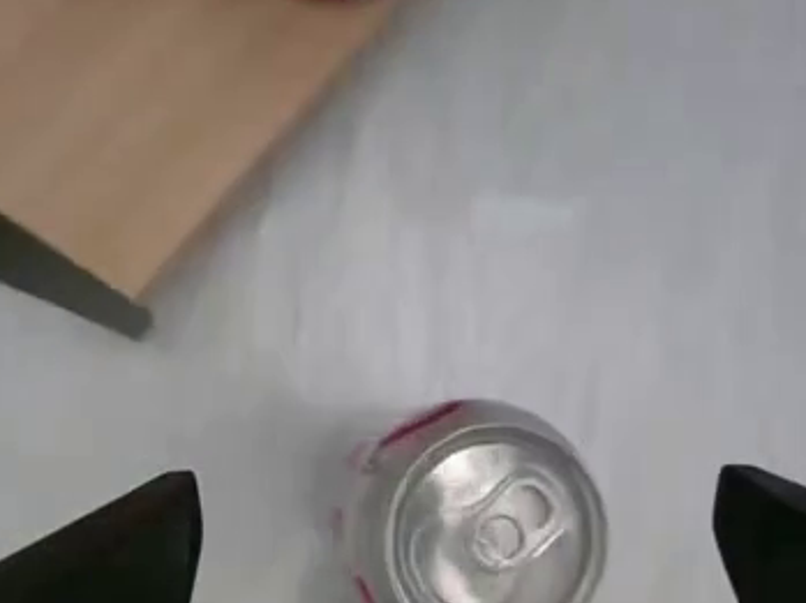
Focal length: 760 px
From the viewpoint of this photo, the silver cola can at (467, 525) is 17.9cm away.
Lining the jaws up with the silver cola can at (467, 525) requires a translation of 1.0cm to the right and 3.7cm down.
